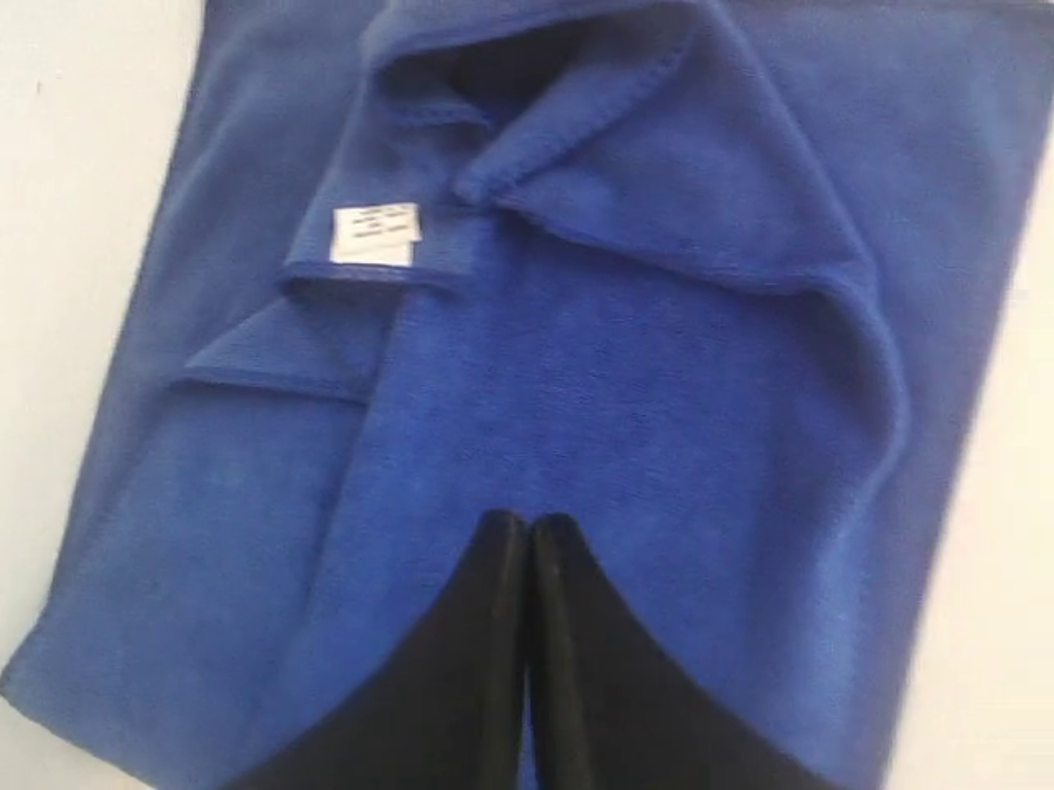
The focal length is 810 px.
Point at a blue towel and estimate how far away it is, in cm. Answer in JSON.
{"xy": [689, 316], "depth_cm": 24.8}
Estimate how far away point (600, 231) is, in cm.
25.4
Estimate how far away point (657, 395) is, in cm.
24.7
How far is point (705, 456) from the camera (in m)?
0.242
